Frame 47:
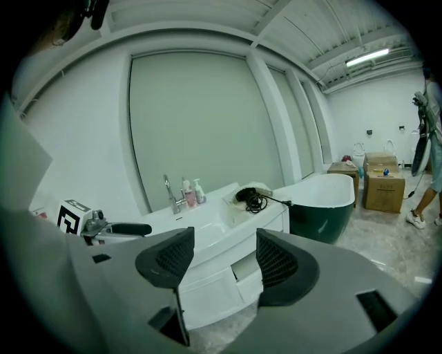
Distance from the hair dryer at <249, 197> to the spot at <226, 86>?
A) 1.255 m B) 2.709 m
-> A
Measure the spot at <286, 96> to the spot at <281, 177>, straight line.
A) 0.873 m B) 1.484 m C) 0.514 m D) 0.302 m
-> B
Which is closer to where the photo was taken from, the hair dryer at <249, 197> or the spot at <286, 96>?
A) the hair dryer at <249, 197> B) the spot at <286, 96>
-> A
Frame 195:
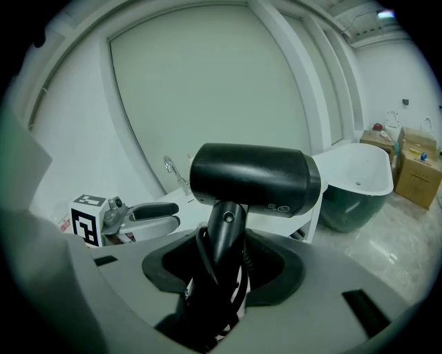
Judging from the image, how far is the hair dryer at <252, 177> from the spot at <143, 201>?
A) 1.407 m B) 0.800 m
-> B
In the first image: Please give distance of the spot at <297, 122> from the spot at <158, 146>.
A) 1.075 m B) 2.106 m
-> B
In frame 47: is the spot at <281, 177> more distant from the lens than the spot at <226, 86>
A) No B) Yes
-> B
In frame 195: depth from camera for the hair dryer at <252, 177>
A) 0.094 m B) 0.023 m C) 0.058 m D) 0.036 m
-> A
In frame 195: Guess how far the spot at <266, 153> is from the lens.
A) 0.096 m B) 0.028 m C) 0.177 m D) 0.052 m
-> A
